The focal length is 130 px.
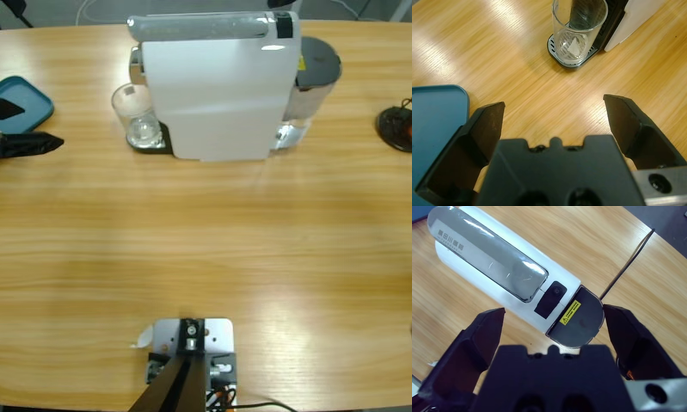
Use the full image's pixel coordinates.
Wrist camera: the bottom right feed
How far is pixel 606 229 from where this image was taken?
376mm

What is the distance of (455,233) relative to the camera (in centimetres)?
15.5

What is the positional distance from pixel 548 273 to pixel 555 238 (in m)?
0.275

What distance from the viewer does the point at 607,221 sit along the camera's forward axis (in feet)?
1.232

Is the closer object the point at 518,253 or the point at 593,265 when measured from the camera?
the point at 518,253

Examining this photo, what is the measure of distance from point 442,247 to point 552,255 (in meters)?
0.273

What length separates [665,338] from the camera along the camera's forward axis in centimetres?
38.8

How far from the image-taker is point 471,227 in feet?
0.514

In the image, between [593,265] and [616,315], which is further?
[593,265]

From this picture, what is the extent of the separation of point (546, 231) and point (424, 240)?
373 millimetres

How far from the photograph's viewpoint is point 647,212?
44.54 inches

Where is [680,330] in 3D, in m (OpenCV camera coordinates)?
(0.398, 0.049, 0.388)

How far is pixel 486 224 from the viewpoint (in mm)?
163

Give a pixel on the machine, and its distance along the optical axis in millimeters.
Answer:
(498,270), 160 millimeters

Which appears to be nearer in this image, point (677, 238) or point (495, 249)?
point (495, 249)

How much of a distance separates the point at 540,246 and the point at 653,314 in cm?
39.9

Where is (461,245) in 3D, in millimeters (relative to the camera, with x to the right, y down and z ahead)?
(-114, -87, 157)

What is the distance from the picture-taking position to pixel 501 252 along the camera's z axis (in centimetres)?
15.9
